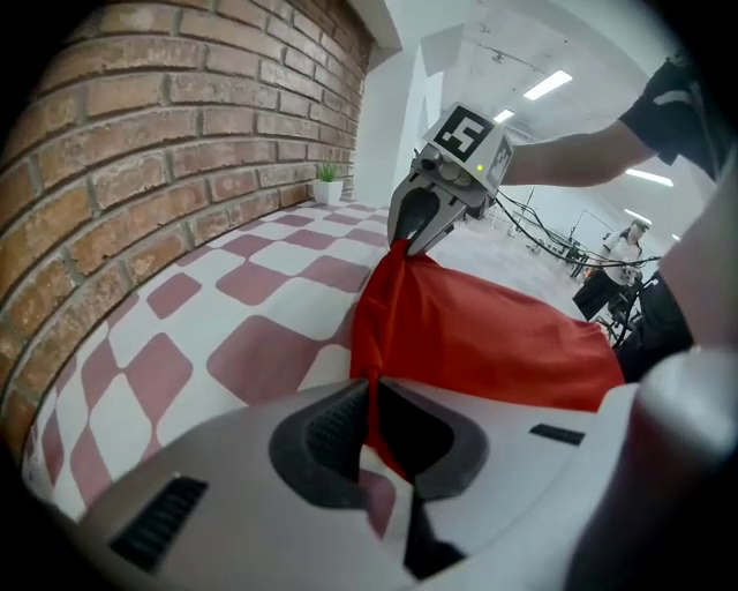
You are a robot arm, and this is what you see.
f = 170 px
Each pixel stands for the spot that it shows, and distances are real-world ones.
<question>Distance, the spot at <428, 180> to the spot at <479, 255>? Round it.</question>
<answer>~10 inches.</answer>
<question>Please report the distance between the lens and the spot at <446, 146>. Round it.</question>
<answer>~6 inches.</answer>
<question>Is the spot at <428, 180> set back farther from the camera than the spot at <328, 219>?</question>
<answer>Nope.</answer>
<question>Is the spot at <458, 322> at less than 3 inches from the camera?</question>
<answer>Nope.</answer>
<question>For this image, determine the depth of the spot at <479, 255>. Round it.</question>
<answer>~14 inches.</answer>
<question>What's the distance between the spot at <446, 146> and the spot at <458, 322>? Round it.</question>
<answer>~8 inches.</answer>
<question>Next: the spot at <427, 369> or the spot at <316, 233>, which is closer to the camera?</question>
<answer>The spot at <427, 369>.</answer>
